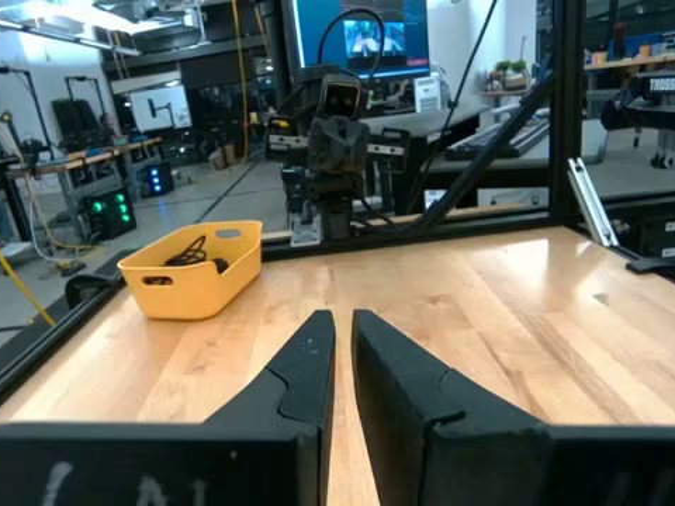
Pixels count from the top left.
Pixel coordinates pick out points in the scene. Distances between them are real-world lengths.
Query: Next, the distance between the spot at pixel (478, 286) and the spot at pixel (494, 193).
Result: My estimate is 44.9 cm.
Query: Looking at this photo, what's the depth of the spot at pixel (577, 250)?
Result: That's 63.8 cm.
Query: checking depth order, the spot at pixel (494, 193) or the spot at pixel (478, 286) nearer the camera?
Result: The spot at pixel (478, 286) is nearer the lens.
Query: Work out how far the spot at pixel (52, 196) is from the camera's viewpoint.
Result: Depth: 436.0 cm.
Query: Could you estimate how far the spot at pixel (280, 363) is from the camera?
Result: Approximately 7.6 cm.
